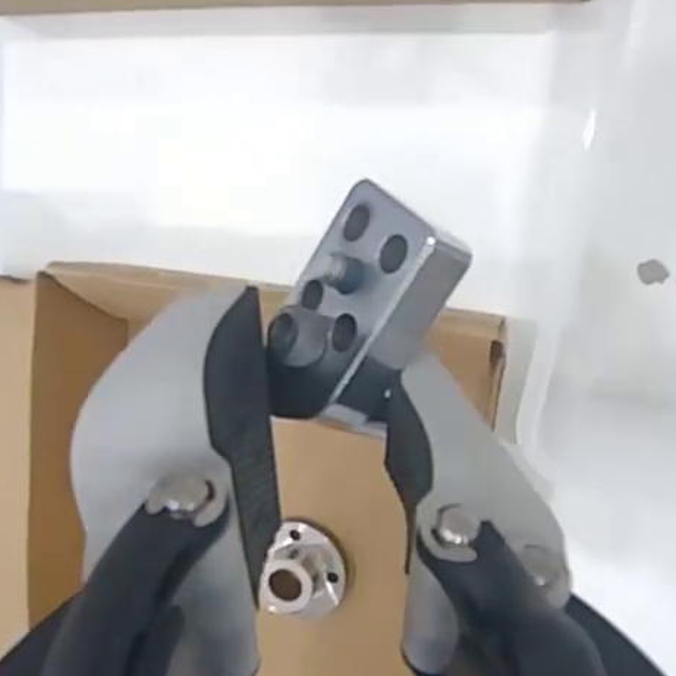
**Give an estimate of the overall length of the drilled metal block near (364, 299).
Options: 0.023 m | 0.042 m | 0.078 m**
0.042 m

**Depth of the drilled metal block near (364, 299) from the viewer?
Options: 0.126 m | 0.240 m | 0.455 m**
0.126 m

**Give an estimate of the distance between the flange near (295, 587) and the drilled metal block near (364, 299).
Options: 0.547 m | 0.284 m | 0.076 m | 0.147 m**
0.284 m

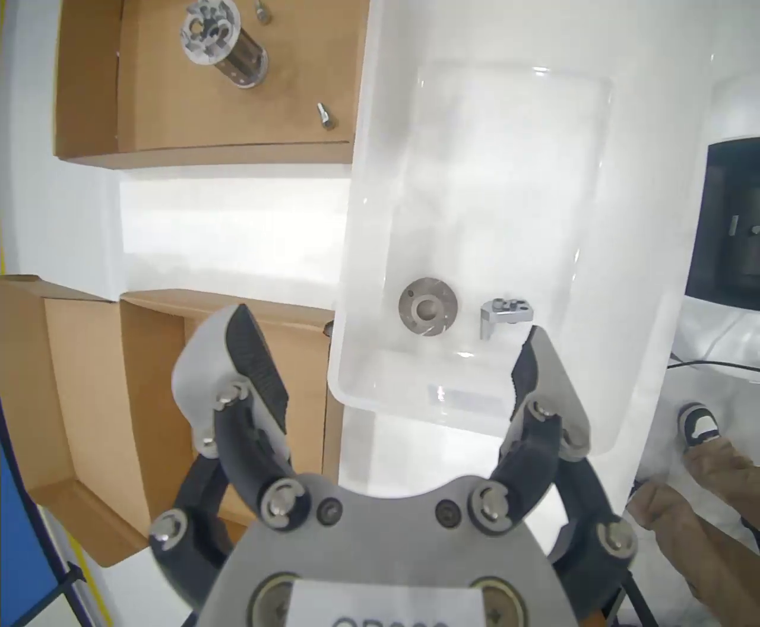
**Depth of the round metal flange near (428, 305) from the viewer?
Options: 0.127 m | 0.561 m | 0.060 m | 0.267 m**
0.267 m

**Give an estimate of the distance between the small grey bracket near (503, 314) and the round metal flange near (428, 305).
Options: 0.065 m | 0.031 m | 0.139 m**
0.065 m

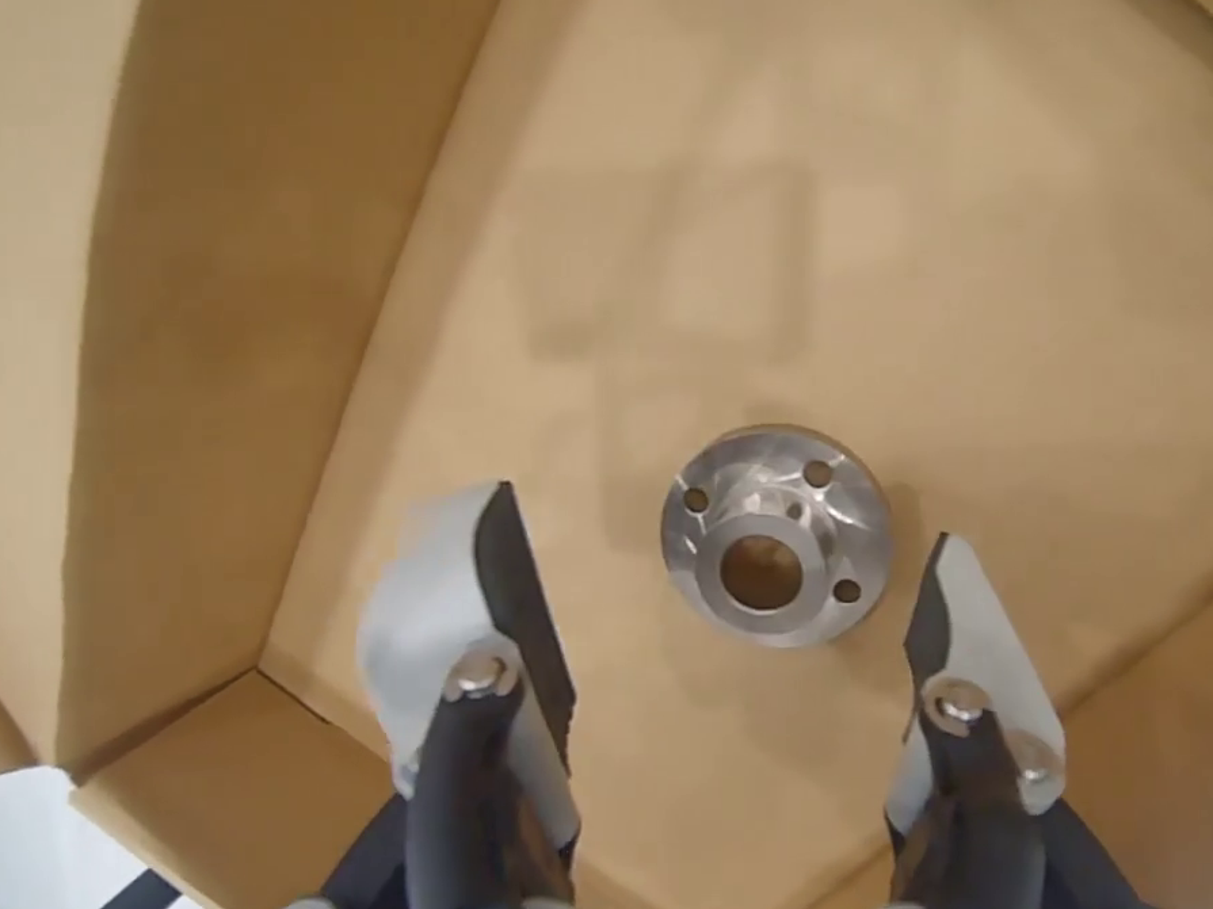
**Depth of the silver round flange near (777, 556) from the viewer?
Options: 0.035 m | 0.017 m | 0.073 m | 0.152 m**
0.152 m

